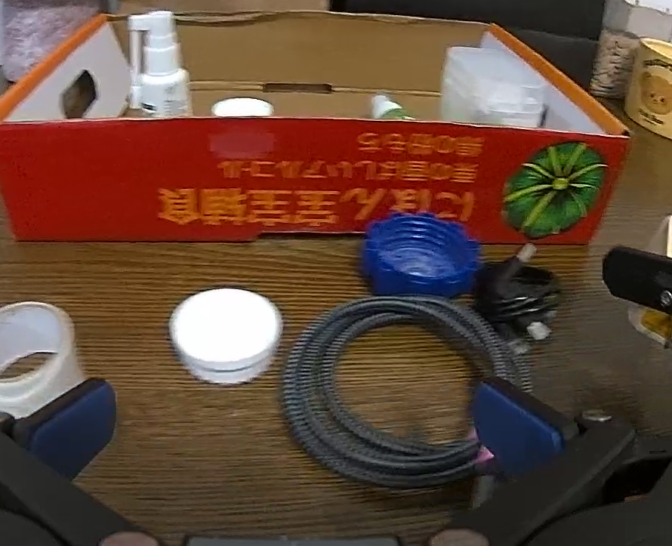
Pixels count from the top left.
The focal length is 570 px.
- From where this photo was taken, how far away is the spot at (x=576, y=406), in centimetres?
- around 21.5 centimetres
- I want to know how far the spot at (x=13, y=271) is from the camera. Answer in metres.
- around 0.253 metres
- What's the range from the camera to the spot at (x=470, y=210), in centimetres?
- around 28.3 centimetres
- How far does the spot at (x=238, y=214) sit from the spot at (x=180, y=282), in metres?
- around 0.044 metres
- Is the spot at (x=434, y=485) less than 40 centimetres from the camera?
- yes
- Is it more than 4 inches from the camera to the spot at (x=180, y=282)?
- yes
